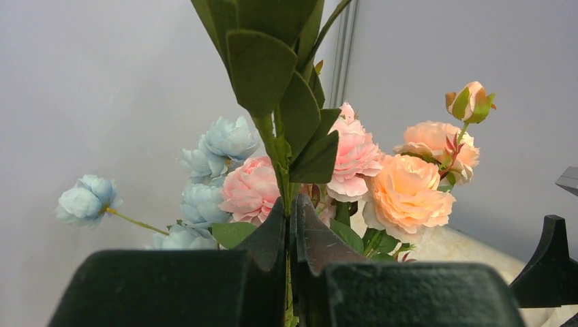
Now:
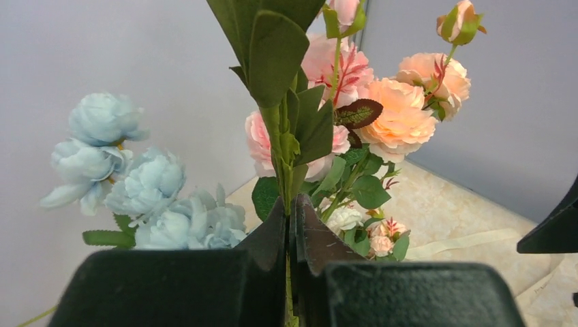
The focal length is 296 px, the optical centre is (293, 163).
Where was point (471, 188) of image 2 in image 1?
[459, 229]
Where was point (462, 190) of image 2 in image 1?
[451, 232]
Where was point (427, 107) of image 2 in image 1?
[441, 183]
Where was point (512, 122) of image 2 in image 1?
[494, 165]
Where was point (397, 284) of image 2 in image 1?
on the gripper
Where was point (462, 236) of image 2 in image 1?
hidden
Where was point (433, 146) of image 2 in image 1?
hidden
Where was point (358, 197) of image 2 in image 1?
hidden
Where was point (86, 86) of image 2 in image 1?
[63, 155]
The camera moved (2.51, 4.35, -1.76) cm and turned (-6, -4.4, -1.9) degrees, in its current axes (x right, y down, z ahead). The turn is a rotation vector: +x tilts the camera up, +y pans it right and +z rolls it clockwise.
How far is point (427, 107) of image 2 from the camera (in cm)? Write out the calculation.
Same point in image 1: (441, 183)
Lens distortion: small
Corrected for the turn = (441, 183) rotated by (6, 4.4, 1.9) degrees = (470, 158)
Parallax in y = 158 - 107 = 51 px
Pixels from centre = 158 - 163 = -5 px
Depth = (focal length * move down - pixels from centre * move ahead) / parallax = (296 * 4.35 - (-5) * (-1.76)) / 51 = (1287.6 - 8.8) / 51 = 1278.8 / 51 = 25.1 cm
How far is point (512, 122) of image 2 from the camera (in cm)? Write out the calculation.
Same point in image 1: (494, 165)
Lens distortion: small
Corrected for the turn = (494, 165) rotated by (6, 4.4, 1.9) degrees = (530, 141)
Parallax in y = 141 - 122 = 19 px
Pixels from centre = 141 - 163 = -22 px
Depth = (focal length * move down - pixels from centre * move ahead) / parallax = (296 * 4.35 - (-22) * (-1.76)) / 19 = (1287.6 - 38.72) / 19 = 1248.88 / 19 = 65.7 cm
